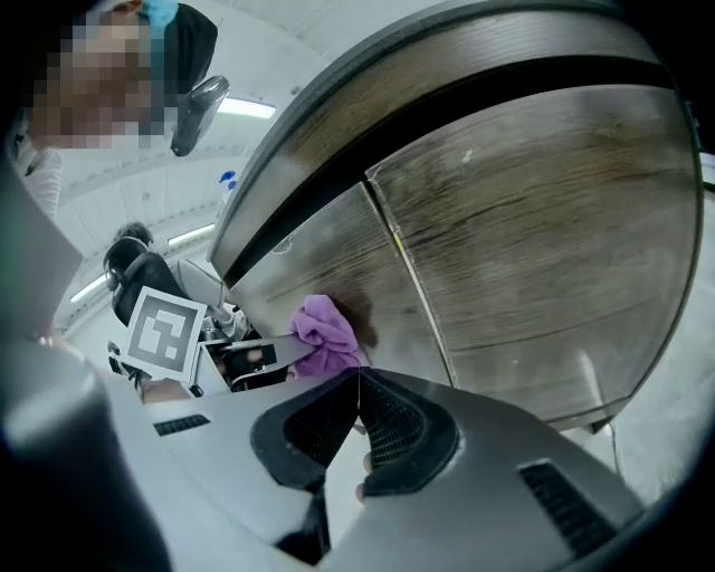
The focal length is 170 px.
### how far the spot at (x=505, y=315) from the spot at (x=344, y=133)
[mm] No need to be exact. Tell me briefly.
~206 millimeters

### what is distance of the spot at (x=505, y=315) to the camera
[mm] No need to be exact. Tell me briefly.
Somewhere near 128 millimeters.

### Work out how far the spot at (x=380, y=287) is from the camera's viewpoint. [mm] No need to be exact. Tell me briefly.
Somewhere near 169 millimeters.

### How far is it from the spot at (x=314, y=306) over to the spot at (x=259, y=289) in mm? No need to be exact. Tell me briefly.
150 millimeters or so.

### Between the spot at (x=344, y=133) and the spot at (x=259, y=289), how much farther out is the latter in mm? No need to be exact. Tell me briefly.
165 millimeters.

